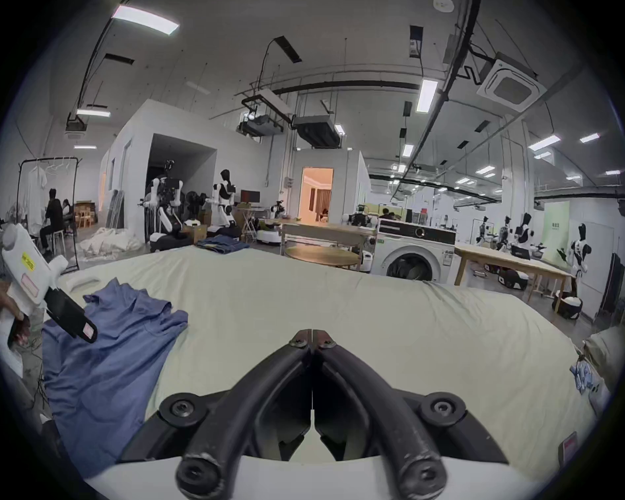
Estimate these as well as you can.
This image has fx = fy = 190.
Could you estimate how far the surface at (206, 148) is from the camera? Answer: 396.9 cm.
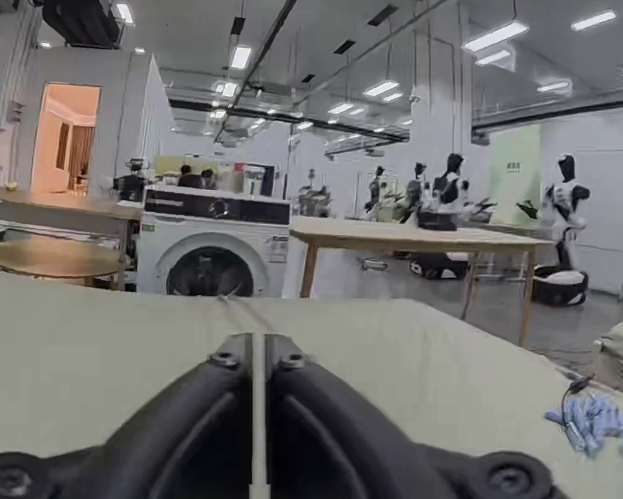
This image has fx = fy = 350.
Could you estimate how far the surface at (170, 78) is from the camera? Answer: 768.5 cm.
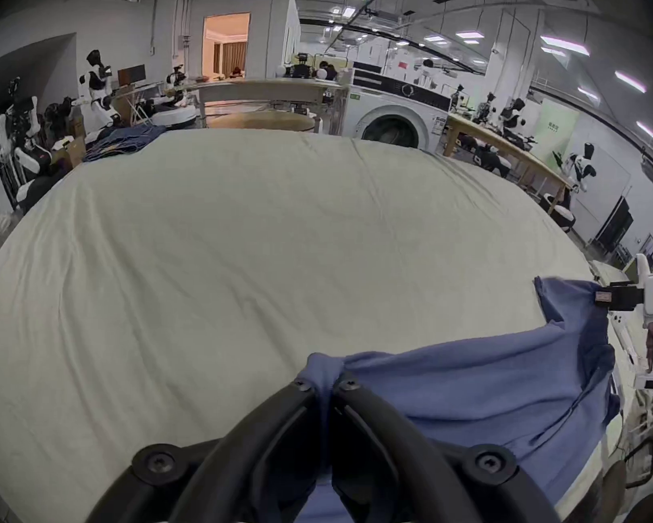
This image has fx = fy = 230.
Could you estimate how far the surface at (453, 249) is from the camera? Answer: 36.2 cm.
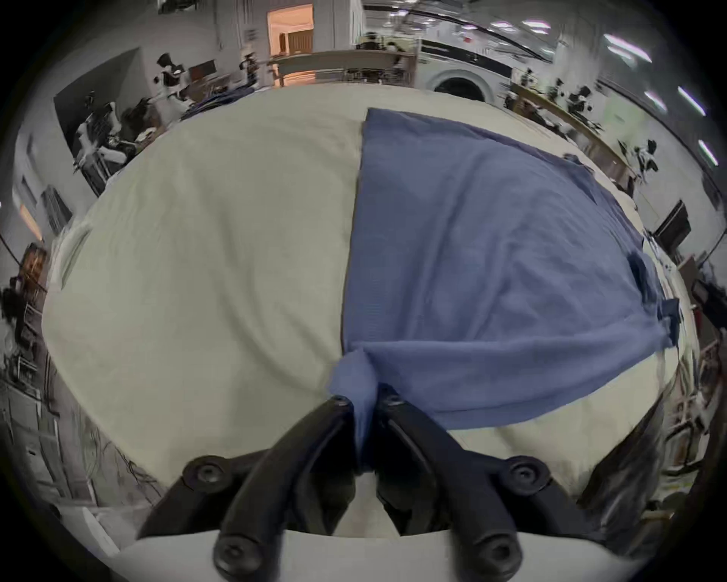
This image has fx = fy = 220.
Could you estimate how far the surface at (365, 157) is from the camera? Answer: 21.5 cm.
